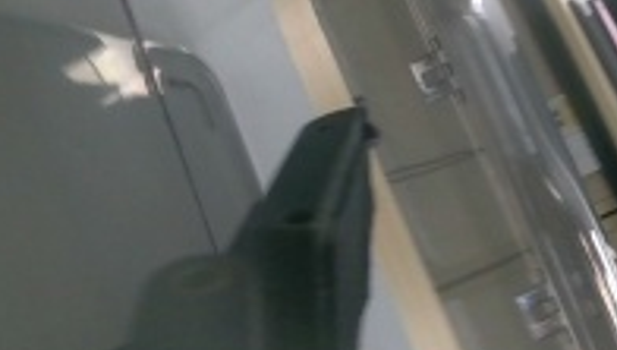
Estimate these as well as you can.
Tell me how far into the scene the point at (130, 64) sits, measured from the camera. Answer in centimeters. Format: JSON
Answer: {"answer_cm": 13.1}
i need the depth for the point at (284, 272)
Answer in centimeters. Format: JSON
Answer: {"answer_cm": 7.4}
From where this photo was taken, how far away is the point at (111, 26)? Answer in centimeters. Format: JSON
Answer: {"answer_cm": 13.3}
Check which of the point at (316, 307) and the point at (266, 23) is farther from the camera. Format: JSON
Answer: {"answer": "point at (266, 23)"}
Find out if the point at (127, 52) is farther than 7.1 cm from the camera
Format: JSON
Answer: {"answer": true}
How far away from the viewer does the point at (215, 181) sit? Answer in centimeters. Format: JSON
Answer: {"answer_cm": 29.4}
